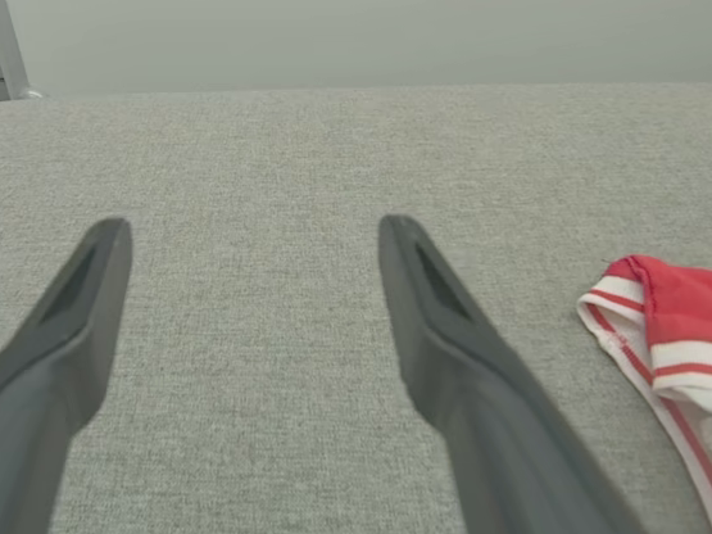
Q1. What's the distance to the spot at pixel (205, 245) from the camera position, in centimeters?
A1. 28.4 cm

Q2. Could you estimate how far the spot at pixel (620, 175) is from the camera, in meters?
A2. 0.340 m

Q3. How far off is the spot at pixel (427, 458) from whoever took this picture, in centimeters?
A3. 21.6 cm

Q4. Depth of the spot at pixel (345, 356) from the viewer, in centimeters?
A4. 24.2 cm

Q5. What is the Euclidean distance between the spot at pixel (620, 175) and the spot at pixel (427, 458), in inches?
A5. 7.7 in

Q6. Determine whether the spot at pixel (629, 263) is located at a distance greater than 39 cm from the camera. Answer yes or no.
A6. no

